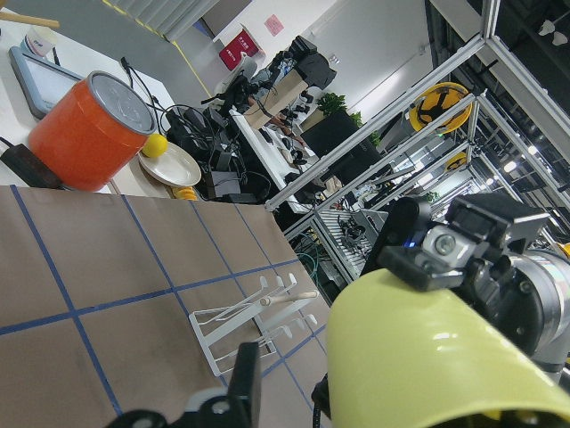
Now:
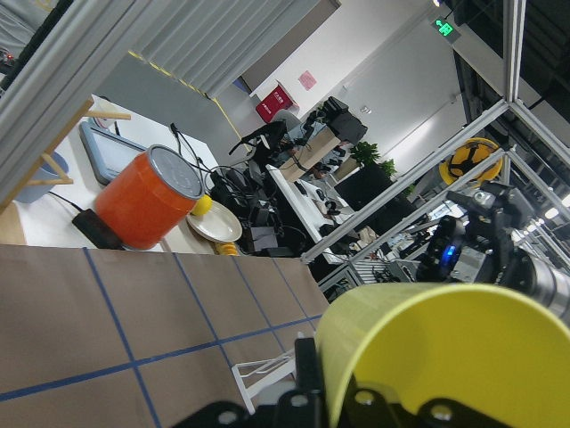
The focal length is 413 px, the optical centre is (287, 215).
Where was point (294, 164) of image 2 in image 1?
[259, 110]
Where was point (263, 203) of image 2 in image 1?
[224, 147]
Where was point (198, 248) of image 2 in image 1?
[152, 192]
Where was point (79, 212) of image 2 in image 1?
[8, 147]
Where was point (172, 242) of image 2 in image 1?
[122, 184]
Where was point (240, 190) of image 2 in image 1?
[199, 131]
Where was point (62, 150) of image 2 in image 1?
out of view
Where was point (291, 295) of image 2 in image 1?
[255, 243]
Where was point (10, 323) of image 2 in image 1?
out of view
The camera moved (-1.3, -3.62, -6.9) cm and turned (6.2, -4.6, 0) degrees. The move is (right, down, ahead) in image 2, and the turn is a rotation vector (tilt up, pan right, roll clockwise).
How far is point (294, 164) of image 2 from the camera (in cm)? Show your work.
Same point in image 1: (259, 110)
Lens distortion: small
Without the rotation = (259, 110) rotated by (-6.2, 4.6, 0) degrees = (292, 157)
Disparity in y = 157 - 164 = -7 px, too small to triangulate
Depth ≈ 249.6 cm
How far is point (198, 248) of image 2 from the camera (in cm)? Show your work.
Same point in image 1: (152, 192)
Lens distortion: small
Without the rotation = (152, 192) rotated by (-6.2, 4.6, 0) degrees = (188, 237)
Disparity in y = 237 - 248 = -11 px
Pixels from centre = 237 - 215 = 22 px
Depth = (focal length * move down - pixels from centre * move ahead) / disparity = (413 * (-3.62) - 22 * (-6.9)) / (-11) = (-1495.06 - (-151.8)) / (-11) = -1343.26 / (-11) = 122.1 cm
